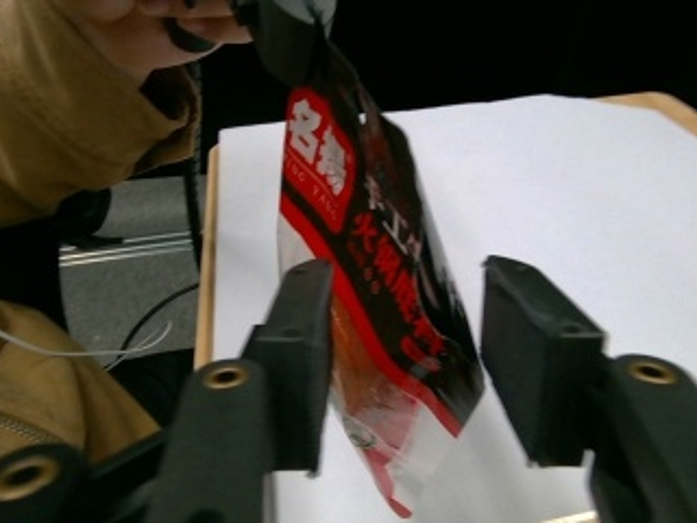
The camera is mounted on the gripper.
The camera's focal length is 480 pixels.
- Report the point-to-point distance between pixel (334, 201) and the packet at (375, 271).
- approx. 24 mm
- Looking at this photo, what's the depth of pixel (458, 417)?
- approx. 130 mm
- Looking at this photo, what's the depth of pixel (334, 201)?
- approx. 136 mm
